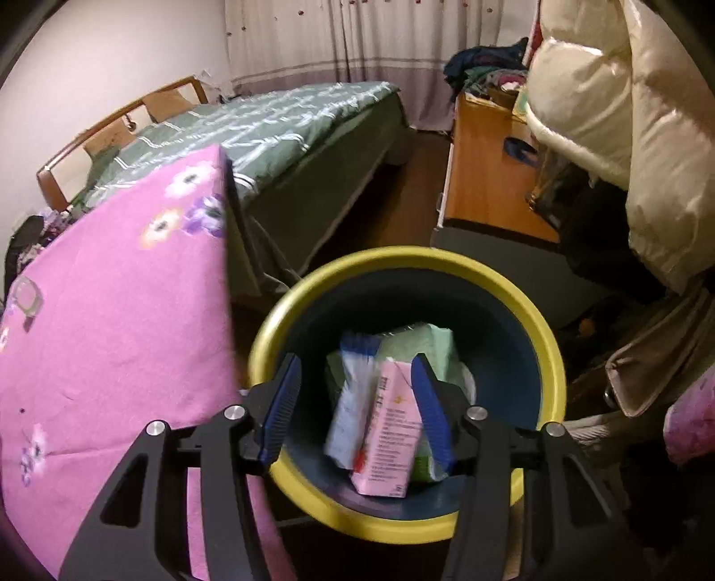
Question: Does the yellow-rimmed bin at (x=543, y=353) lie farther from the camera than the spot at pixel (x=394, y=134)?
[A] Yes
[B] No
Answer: B

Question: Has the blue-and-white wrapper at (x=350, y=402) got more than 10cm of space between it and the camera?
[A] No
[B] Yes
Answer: B

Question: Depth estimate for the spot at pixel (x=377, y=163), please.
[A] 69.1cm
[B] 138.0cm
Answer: B

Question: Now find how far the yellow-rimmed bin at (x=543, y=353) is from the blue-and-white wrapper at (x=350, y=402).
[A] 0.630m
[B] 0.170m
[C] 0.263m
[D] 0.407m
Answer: B

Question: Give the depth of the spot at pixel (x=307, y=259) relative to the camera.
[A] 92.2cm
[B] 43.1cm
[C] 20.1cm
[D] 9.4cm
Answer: A

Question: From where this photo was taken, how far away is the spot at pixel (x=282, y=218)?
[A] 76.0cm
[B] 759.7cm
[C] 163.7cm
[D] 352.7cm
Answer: A

